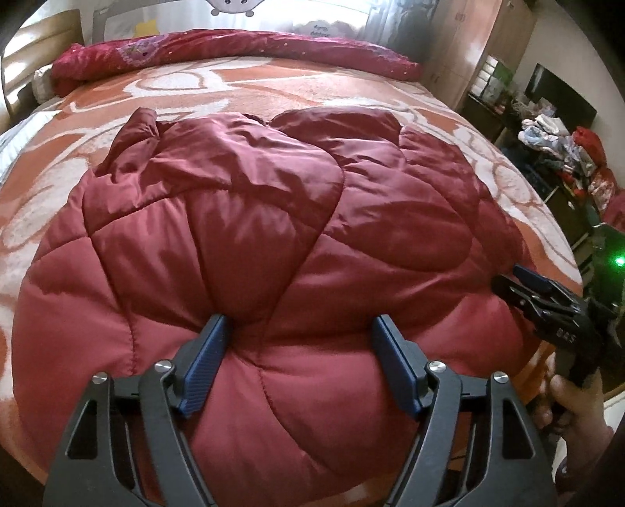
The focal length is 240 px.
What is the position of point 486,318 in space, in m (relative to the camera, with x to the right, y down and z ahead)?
(0.114, 0.039, 0.112)

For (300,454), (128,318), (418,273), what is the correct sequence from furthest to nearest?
(418,273) > (128,318) > (300,454)

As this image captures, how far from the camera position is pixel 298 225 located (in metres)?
0.124

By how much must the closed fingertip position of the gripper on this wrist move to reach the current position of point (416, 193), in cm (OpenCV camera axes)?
(7.9, -7.7, 1.7)

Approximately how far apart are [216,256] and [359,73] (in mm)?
1058

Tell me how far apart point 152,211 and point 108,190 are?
4.5cm

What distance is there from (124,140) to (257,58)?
2.790 ft

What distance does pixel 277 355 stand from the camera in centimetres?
10.5

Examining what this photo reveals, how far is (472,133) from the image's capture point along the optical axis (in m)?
0.610

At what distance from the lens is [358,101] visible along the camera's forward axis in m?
0.527

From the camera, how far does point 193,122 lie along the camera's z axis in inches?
6.61

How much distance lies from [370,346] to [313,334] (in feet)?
0.094

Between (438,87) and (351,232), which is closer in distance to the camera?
(351,232)

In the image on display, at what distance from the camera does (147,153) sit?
154 millimetres

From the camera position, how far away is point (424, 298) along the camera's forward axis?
11.6cm

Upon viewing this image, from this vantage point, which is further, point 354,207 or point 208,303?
point 354,207

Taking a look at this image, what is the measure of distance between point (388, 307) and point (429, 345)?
0.031 metres

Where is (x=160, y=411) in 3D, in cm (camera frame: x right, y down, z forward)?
(-4.0, 4.4, 4.9)

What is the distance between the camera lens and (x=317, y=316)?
4.33 inches

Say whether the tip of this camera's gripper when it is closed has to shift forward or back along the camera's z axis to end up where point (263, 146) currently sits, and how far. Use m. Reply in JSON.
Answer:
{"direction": "forward", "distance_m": 0.030}

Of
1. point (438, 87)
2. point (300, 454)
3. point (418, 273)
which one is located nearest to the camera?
point (300, 454)

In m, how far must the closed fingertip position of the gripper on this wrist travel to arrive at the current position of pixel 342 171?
0.097

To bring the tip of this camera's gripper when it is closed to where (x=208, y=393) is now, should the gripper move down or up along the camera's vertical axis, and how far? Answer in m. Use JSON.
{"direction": "down", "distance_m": 0.024}

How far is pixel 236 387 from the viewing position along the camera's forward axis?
3.60 inches

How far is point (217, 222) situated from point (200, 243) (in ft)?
0.046

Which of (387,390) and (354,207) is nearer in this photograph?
(387,390)

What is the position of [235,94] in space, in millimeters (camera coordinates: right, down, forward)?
(-144, -353, 432)
